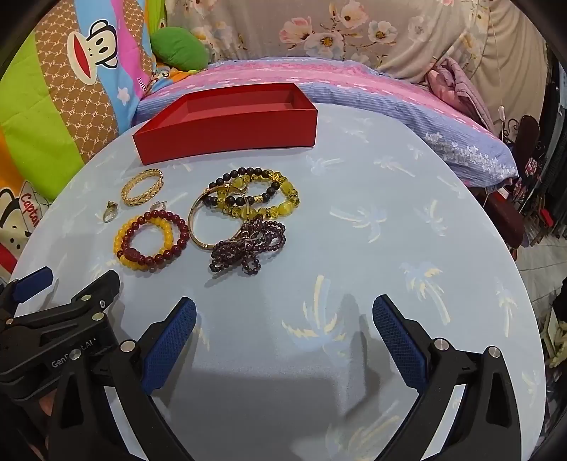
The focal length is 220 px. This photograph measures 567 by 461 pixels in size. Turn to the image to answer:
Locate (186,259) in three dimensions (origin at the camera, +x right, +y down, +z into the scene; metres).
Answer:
(-0.073, 0.016, 0.152)

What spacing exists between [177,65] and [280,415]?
3.674ft

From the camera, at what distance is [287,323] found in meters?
0.12

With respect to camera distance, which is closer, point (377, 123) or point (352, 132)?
point (352, 132)

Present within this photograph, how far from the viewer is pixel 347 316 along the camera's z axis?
4.90 inches

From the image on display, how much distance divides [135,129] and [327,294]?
0.54 meters

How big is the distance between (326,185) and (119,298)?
208mm

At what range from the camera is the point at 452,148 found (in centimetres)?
42.7

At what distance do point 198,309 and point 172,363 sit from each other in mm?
52

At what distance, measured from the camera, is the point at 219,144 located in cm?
24.4

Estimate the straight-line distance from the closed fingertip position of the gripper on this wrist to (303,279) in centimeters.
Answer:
1.9

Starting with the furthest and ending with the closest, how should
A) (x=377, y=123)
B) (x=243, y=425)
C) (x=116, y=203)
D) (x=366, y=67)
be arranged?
(x=366, y=67) → (x=377, y=123) → (x=116, y=203) → (x=243, y=425)

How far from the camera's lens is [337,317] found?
0.12 metres

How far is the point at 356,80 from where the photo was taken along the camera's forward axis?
0.59 m

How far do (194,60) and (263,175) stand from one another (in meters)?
0.97

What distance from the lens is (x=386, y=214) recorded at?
0.18 meters

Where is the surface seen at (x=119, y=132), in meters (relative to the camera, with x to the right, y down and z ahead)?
(-0.414, -0.267, 0.388)

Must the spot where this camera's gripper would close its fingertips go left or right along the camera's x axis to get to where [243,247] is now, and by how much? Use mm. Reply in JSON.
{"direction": "left", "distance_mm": 28}

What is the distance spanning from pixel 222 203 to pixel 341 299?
0.12m

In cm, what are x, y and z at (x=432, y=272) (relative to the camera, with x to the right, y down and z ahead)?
(11.5, 2.6, 14.2)

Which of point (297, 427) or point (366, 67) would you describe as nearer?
point (297, 427)

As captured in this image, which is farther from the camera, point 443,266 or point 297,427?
point 443,266

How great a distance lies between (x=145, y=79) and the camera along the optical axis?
0.45 meters

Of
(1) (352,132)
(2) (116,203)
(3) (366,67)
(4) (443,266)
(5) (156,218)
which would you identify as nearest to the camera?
(4) (443,266)

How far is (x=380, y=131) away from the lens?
12.58 inches

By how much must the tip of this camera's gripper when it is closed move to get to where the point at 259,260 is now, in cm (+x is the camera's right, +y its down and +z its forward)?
(-1.9, -2.1, 2.3)

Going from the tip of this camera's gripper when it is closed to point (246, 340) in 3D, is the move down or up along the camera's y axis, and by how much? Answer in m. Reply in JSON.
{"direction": "down", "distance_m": 0.022}
